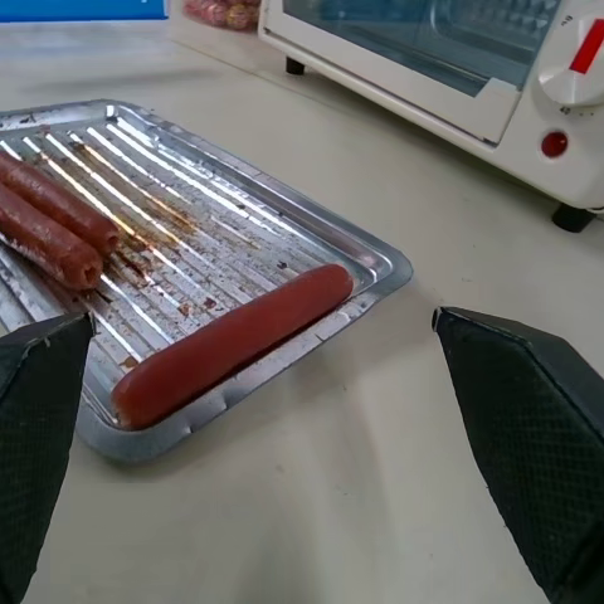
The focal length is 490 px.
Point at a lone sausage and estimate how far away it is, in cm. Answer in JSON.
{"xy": [225, 337], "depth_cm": 14.5}
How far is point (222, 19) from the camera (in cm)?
56.1
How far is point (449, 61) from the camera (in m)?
0.301
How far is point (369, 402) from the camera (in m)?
0.158
